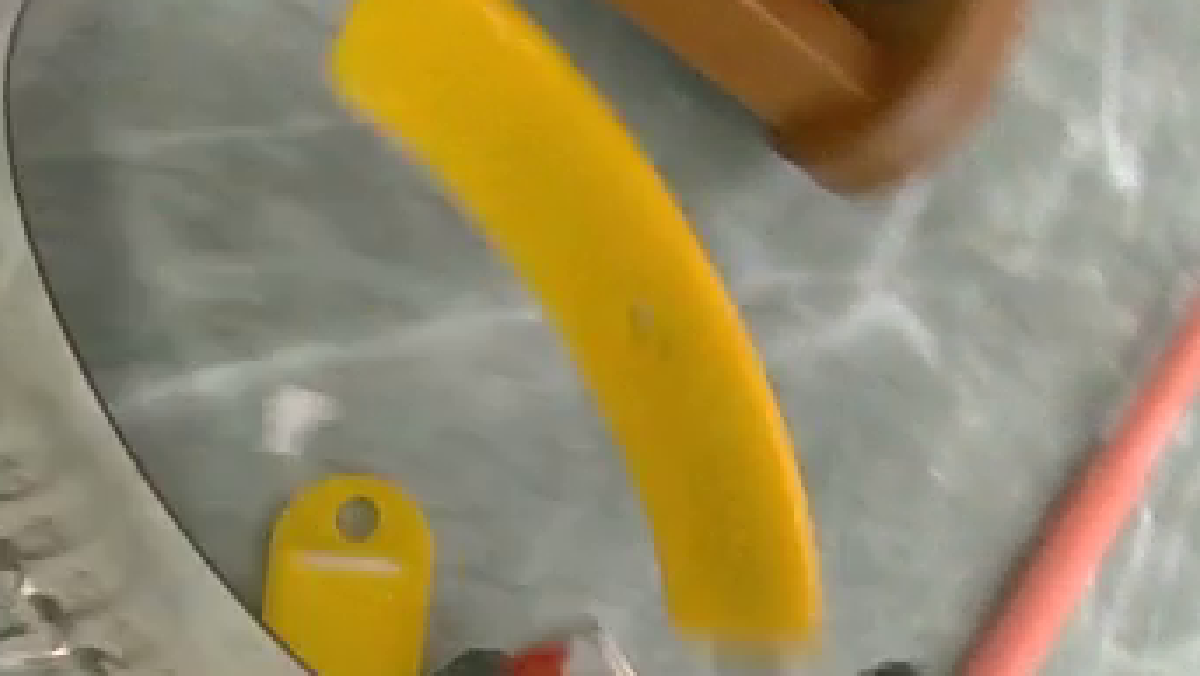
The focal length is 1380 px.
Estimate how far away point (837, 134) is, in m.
0.20
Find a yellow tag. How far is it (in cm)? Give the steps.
Position in the image: (355, 548)
Endpoints: (268, 583), (428, 605)
Apparent span = √((428 − 268)² + (605 − 583)²) = 162 px
True span ≈ 2.2 cm
Distance from the camera = focal length × true span ÷ apparent span = 1380 × 2.2 ÷ 162 = 18.7 cm
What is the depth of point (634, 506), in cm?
21.5
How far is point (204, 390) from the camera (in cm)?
17.4
